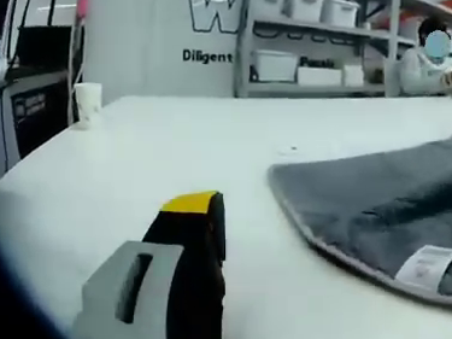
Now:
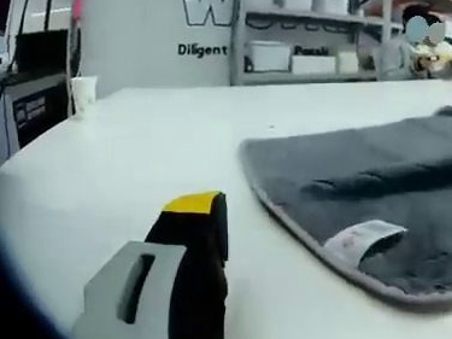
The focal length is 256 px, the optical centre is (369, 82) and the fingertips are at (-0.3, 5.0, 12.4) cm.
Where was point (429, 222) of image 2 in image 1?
out of view
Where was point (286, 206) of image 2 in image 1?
[334, 241]
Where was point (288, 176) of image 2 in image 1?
[326, 205]
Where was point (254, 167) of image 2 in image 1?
[288, 195]
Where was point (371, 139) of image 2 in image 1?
[400, 163]
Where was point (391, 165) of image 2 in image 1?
[420, 189]
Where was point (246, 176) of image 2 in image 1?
[279, 204]
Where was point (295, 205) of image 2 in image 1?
[344, 239]
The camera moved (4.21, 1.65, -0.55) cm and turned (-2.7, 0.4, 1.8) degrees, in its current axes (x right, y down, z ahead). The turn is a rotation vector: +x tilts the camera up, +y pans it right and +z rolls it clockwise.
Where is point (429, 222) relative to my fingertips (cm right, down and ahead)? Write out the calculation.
Match in image 1: out of view, so can't triangulate
Depth ≈ 16.8 cm
Right of the camera ≈ 4.5 cm
Down from the camera ≈ 10.5 cm
From the fingertips = (right, down, depth) - fingertips = (4.5, 10.5, 16.8) - (-0.3, 5.0, 12.4) = (4.8, 5.5, 4.4) cm
Between the fingers? no
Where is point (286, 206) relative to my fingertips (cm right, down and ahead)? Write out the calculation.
Match in image 1: (334, 241)
Lens distortion: too large to triangulate
Depth ≈ 17.9 cm
Right of the camera ≈ -6.6 cm
Down from the camera ≈ 9.9 cm
From the fingertips = (right, down, depth) - fingertips = (-6.6, 9.9, 17.9) - (-0.3, 5.0, 12.4) = (-6.3, 4.9, 5.5) cm
Between the fingers? no
